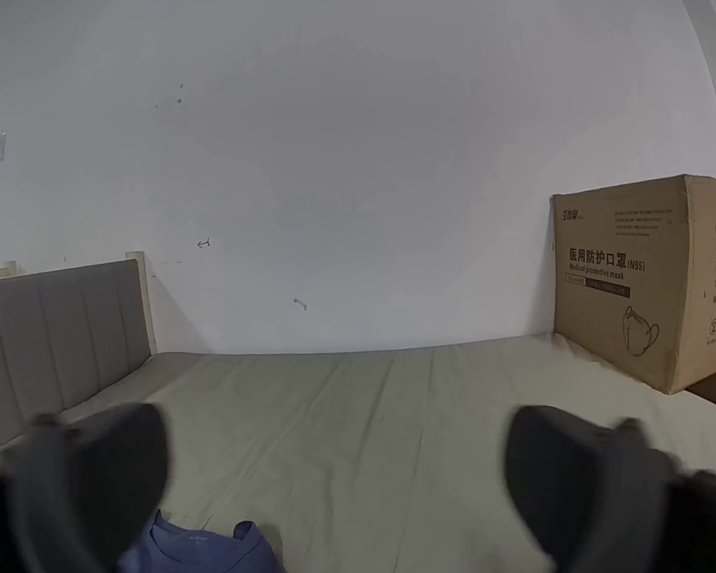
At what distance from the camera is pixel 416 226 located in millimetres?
1088

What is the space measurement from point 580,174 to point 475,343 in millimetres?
748

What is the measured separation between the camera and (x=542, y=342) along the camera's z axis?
3.376ft

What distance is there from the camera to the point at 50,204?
1.040 meters

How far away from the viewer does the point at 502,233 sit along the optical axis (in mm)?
1094

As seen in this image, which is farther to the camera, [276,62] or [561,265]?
[561,265]

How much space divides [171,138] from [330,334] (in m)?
0.913

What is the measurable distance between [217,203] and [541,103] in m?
1.233

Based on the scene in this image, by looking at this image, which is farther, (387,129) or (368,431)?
(387,129)

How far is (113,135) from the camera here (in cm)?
100.5

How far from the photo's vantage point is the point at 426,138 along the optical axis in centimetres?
103.7

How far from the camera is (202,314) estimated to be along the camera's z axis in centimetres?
113.1

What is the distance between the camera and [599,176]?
3.460 feet

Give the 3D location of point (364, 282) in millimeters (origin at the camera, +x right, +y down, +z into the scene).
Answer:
(22, -12, 1116)

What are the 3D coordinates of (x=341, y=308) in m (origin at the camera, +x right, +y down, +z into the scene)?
(-0.055, 0.075, 1.129)

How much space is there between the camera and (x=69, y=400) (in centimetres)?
64.1

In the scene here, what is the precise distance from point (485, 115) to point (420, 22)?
425mm

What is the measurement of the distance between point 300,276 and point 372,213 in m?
0.318

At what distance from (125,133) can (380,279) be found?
1.125 meters

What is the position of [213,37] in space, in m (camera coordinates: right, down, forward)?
(-0.539, -0.930, 0.955)
